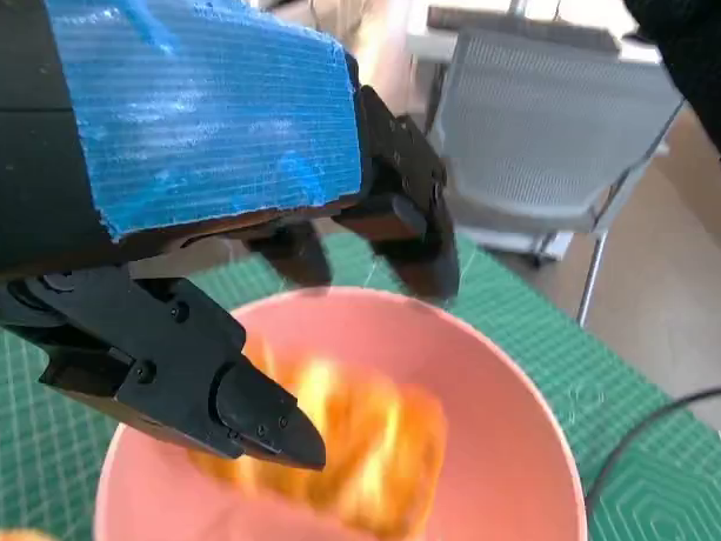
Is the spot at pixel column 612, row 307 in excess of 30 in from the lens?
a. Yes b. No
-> a.
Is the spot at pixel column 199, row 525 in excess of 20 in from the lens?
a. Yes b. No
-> b.
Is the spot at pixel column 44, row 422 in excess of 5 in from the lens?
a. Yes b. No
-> a.
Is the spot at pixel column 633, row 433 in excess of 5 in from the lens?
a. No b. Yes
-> b.
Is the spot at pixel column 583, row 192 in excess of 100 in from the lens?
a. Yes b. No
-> b.
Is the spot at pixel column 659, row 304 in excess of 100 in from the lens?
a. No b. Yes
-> a.
